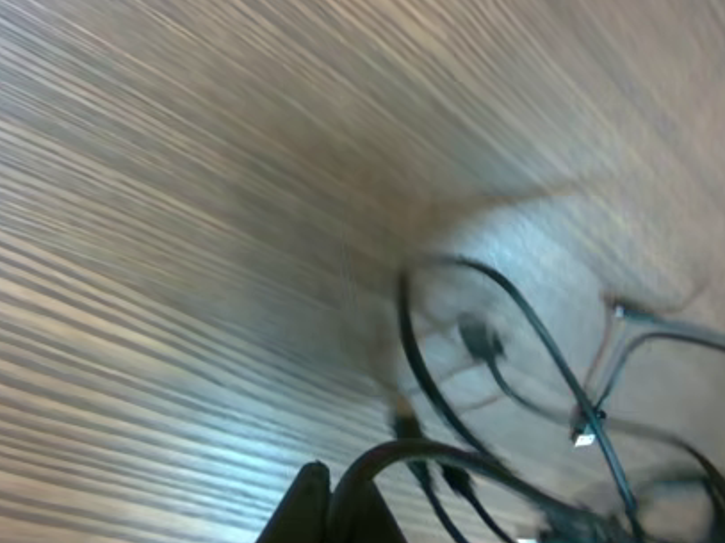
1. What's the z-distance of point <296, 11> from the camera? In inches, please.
It's about 7.3 inches away.
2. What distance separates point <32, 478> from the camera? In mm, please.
I'd estimate 224 millimeters.
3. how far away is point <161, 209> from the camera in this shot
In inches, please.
The depth is 7.8 inches.
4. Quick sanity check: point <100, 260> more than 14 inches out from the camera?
Nope
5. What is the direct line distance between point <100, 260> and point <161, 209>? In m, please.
Looks like 0.028 meters.
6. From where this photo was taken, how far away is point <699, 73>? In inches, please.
The depth is 10.6 inches.
